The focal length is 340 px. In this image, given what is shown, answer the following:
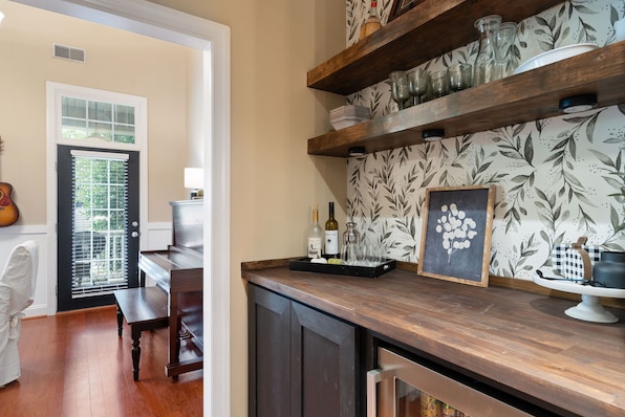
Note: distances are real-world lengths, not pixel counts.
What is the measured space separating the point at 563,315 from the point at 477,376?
38 cm

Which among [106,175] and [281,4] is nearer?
[281,4]

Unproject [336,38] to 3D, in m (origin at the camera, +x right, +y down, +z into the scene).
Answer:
(0.14, -1.02, 2.00)

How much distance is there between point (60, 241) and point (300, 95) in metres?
3.82

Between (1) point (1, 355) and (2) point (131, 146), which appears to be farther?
(2) point (131, 146)

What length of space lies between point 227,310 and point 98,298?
3.59m

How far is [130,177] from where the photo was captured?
447cm

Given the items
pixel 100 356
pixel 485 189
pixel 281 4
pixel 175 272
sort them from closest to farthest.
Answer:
pixel 485 189, pixel 281 4, pixel 175 272, pixel 100 356

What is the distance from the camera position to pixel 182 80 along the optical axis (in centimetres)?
492

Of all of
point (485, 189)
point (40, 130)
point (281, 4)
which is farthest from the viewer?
point (40, 130)

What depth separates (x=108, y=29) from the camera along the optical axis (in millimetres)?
4350

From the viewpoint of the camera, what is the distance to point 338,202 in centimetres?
201

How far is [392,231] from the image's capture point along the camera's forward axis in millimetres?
1749

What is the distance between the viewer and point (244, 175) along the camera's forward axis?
166cm

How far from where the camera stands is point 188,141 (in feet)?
15.9

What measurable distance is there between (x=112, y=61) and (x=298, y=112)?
12.6ft

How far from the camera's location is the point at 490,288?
1.27 metres

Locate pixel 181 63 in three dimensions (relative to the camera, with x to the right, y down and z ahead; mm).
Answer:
(-1897, -2114, 4895)

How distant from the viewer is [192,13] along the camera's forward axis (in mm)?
1516

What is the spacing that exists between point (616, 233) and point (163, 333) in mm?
3595

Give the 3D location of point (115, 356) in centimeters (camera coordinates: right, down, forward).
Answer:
(-165, 125, 284)

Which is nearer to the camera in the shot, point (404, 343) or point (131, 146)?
point (404, 343)

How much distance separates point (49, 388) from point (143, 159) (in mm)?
2961
